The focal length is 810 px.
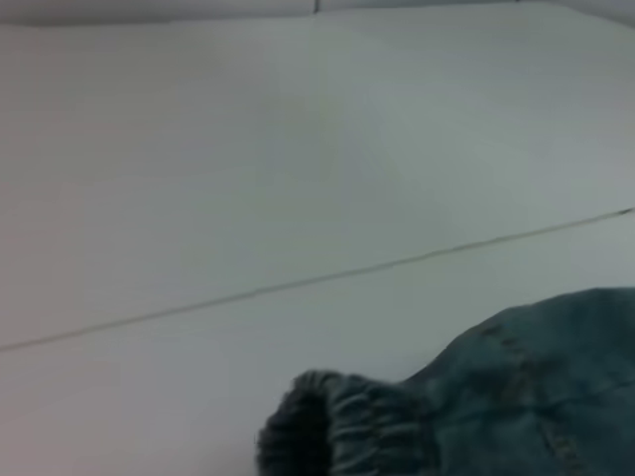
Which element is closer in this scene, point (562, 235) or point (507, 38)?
point (562, 235)

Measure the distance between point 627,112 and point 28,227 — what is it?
22.32 inches

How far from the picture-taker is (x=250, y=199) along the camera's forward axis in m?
0.550

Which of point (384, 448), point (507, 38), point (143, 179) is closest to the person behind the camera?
point (384, 448)

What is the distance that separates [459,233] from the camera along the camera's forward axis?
0.529m

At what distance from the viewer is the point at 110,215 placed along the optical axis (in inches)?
20.23

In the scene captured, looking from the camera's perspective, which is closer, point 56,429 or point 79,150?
point 56,429

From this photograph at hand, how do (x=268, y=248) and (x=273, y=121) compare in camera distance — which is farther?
(x=273, y=121)

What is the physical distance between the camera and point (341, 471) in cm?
29.0

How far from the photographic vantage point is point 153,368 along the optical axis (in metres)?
0.380

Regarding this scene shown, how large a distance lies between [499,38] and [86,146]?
1.977ft

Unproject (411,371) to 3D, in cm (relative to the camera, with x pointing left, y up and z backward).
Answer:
(-4.5, -6.4, -39.2)

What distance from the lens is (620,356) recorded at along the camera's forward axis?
401 mm

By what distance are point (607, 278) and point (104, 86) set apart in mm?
473

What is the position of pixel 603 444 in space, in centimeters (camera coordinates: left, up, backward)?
(-12.1, -8.8, -34.3)

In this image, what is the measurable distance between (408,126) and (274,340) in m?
0.348

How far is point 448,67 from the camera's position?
0.885 metres

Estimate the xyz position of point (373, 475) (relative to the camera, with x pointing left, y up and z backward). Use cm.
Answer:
(-2.0, -8.6, -29.3)

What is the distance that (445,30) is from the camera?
1.041 m

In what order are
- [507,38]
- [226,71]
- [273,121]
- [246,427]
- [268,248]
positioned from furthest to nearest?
[507,38], [226,71], [273,121], [268,248], [246,427]

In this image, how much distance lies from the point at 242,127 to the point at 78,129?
128 millimetres

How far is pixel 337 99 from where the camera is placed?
0.759m

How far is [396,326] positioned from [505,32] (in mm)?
726
